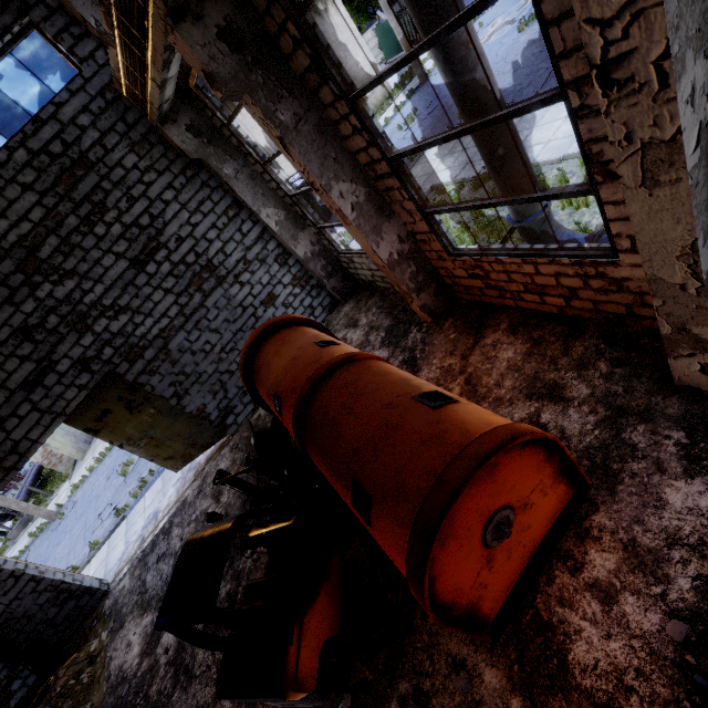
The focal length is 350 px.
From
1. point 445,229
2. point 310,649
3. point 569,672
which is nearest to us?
point 569,672

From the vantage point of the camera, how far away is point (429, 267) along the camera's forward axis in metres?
7.29

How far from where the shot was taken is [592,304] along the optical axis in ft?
17.2

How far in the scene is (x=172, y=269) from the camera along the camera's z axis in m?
9.12

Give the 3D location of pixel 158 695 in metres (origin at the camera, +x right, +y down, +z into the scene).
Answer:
(-3.77, 6.60, 6.84)

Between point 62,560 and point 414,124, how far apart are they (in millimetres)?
27442

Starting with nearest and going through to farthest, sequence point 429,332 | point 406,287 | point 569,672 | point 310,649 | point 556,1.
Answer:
point 556,1 → point 569,672 → point 310,649 → point 406,287 → point 429,332

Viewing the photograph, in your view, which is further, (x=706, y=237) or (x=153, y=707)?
(x=153, y=707)

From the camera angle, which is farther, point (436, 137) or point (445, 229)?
point (445, 229)

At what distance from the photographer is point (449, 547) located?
3.28 m

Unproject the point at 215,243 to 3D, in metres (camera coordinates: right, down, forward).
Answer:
(-3.72, -2.95, 9.48)

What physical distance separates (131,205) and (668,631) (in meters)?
11.4

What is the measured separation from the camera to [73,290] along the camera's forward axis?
325 inches

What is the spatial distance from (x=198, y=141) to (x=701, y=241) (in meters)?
9.50

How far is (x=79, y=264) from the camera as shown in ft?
26.8

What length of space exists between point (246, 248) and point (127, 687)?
10.4m

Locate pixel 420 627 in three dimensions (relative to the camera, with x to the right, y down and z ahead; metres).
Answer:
(0.87, 3.55, 4.59)

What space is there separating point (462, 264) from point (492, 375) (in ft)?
6.95

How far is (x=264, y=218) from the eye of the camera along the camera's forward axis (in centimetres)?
955

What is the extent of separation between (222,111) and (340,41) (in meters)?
25.3

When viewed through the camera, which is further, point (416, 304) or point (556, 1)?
point (416, 304)

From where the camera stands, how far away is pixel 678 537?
357 cm

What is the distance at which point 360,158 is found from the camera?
593 centimetres
